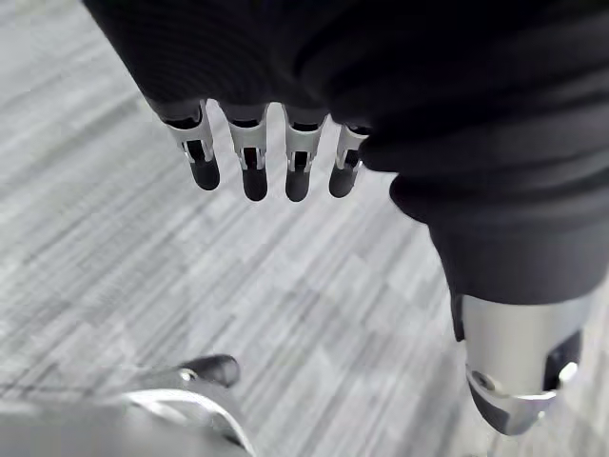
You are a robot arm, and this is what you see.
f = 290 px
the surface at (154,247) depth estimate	56.9 cm
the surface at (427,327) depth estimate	69.6 cm
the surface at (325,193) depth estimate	72.8 cm
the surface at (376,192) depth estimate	78.1 cm
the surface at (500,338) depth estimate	13.2 cm
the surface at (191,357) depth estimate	53.0 cm
